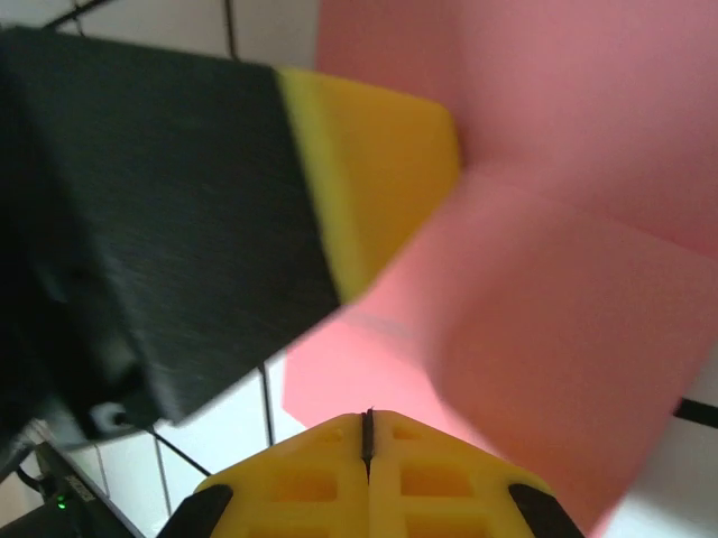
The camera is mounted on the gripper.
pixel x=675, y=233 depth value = 71 mm.
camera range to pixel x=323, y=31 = 105 mm.
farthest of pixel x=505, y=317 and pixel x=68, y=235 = Pixel x=505, y=317.
